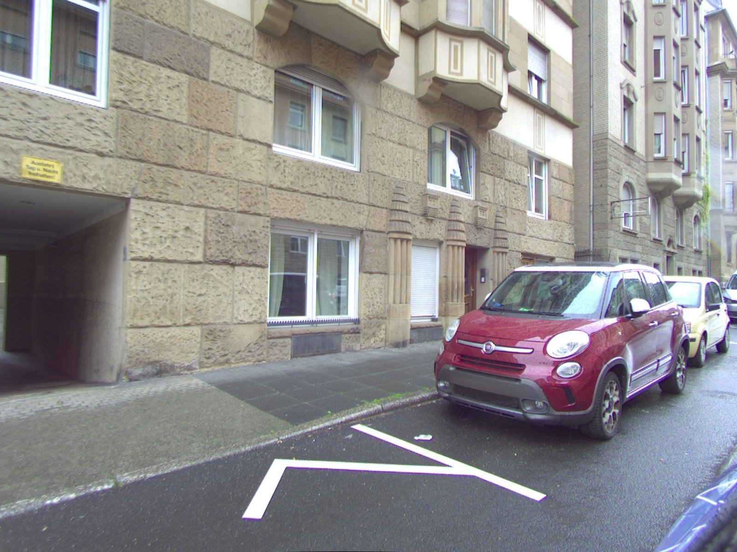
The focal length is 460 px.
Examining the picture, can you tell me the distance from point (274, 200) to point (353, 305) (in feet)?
8.17

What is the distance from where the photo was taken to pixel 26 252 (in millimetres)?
12326

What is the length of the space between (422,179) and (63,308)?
7691mm

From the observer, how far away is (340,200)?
8.07 meters

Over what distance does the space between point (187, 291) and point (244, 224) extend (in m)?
1.30

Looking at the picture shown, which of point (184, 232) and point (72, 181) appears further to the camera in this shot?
point (184, 232)

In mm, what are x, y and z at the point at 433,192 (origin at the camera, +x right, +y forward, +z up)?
(1358, 9686, 1688)

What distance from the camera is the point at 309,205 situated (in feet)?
25.1

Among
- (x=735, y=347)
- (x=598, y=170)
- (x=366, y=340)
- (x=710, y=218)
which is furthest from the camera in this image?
(x=710, y=218)

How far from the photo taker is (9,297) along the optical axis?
12024mm

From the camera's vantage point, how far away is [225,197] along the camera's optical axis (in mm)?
6581

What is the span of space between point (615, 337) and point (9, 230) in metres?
10.8

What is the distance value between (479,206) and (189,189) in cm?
703

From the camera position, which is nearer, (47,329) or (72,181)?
(72,181)

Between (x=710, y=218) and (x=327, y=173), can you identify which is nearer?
(x=327, y=173)

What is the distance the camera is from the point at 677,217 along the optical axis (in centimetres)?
2290

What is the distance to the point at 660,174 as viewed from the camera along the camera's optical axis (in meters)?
20.0

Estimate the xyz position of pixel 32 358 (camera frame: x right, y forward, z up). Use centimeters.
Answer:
(-798, 1049, -189)

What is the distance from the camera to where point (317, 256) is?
8662 millimetres

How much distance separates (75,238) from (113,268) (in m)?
2.71

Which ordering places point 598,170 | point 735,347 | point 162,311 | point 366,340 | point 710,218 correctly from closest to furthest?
point 162,311
point 366,340
point 735,347
point 598,170
point 710,218

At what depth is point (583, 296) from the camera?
23.0ft

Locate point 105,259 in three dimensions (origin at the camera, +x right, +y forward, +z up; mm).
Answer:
(-3918, 6596, 231)
